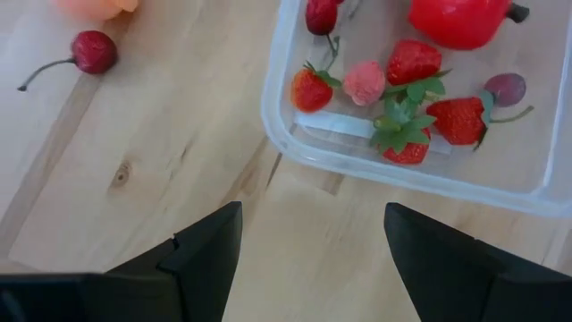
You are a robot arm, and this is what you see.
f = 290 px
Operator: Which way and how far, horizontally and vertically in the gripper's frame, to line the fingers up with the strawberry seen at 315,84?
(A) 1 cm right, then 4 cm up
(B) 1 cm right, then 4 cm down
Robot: A
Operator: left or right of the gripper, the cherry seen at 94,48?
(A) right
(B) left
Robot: B
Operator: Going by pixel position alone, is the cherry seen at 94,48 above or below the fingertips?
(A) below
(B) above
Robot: B
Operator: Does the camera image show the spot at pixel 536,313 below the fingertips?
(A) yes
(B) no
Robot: A
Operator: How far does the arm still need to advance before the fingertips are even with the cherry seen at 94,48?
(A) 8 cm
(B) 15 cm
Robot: A
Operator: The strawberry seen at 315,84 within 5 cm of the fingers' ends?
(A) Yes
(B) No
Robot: B
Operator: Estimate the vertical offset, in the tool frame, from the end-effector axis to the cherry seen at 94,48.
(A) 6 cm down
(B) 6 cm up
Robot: B
